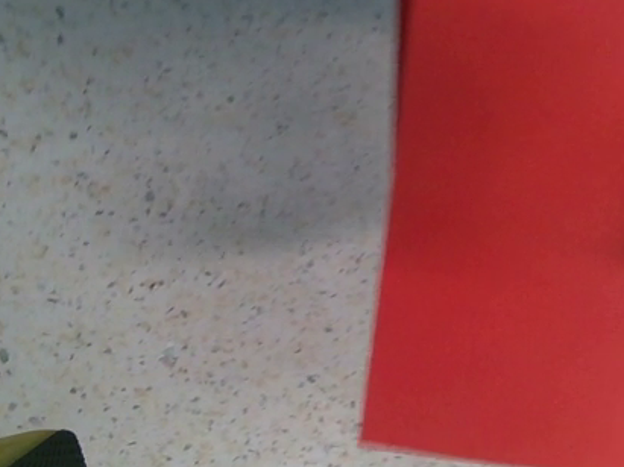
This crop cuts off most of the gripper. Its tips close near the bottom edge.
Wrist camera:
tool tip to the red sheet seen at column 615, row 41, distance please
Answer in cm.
around 10.0 centimeters

